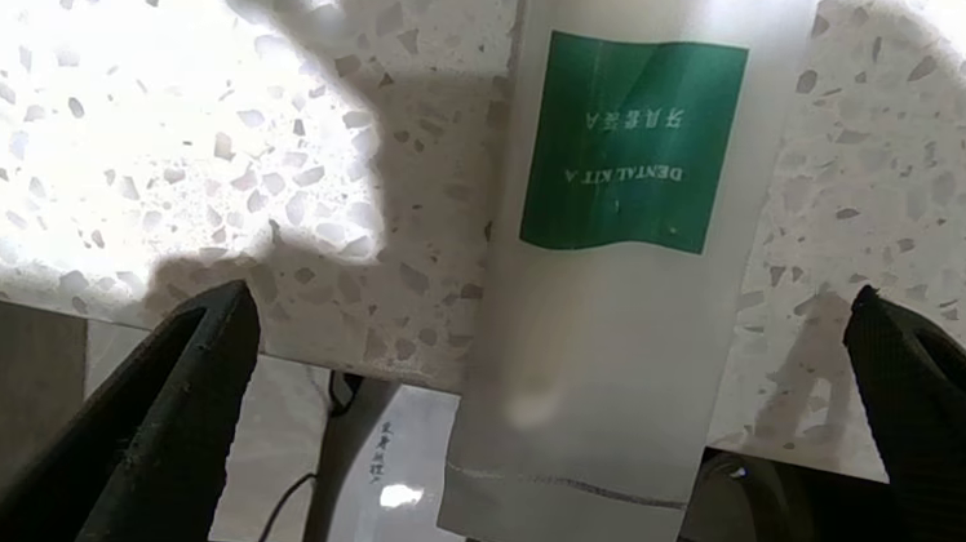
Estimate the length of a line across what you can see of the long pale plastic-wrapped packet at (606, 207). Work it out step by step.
Physical size ≈ 3.9 cm
Edges: (504, 190), (755, 233)
Apparent size = √((755 - 504)² + (233 - 190)²) = 255 px
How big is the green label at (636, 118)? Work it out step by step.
Physical size ≈ 2.7 cm
Edges: (617, 241), (649, 44)
Apparent size = √((649 - 617)² + (241 - 44)²) = 200 px
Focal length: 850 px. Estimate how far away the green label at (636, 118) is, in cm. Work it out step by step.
Depth = focal length · physical size / apparent size = 850 · 2.7 / 200 = 11.5 cm
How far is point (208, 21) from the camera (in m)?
0.115
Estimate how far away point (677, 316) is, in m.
0.131
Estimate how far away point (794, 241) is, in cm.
13.0
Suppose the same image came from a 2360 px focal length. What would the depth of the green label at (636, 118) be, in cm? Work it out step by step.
Depth = focal length · physical size / apparent size = 2360 · 2.7 / 200 = 31.9 cm
